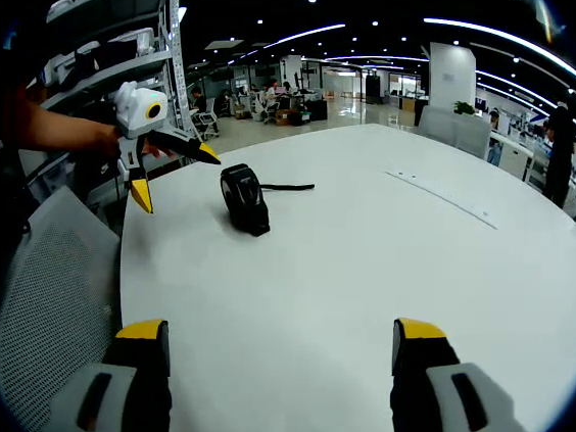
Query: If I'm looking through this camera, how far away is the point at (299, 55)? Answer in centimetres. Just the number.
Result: 505.0
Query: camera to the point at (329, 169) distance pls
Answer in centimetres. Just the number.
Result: 49.7
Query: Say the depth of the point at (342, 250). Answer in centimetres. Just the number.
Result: 27.1
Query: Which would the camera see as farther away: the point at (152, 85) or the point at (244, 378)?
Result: point at (152, 85)
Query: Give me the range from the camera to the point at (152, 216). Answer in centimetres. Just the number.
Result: 37.6
